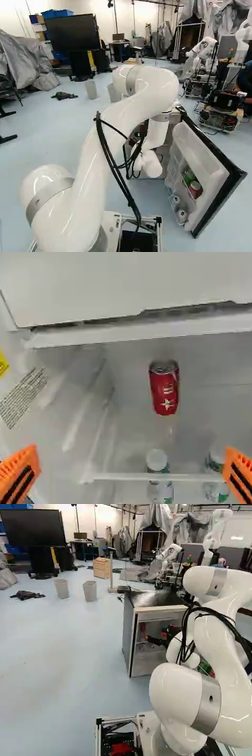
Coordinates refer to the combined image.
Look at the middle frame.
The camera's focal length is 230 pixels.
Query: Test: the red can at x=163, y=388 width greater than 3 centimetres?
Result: yes
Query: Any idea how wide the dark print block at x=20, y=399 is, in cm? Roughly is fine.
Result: 3 centimetres wide.
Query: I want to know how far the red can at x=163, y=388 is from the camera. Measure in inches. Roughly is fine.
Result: Somewhere near 17 inches.
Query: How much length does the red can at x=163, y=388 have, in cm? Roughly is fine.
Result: About 11 centimetres, I think.
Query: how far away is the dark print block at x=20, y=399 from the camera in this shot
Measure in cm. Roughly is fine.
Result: 25 centimetres or so.
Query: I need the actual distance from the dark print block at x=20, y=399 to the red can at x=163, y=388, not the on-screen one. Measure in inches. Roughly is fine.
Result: About 10 inches, straight-line.
